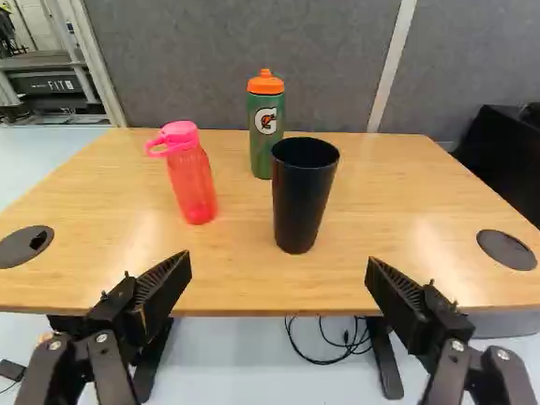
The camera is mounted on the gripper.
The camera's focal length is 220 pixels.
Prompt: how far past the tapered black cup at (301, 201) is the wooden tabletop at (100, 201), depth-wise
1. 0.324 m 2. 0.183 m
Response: 2

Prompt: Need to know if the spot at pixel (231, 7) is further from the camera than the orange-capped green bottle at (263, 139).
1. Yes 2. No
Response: 1

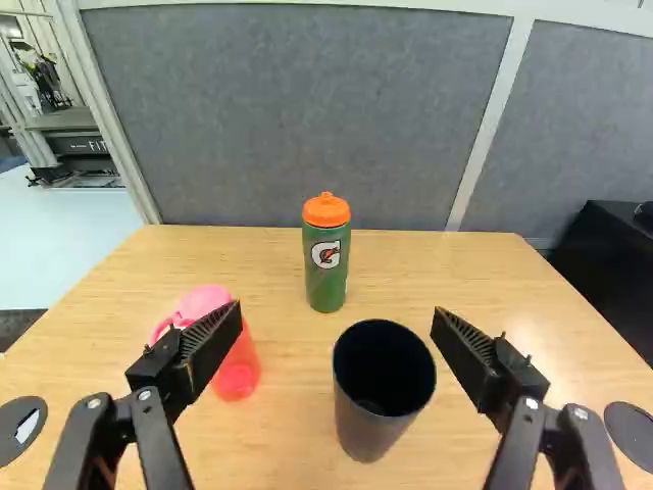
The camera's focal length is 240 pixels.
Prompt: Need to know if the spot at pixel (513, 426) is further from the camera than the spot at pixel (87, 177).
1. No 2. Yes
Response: 1

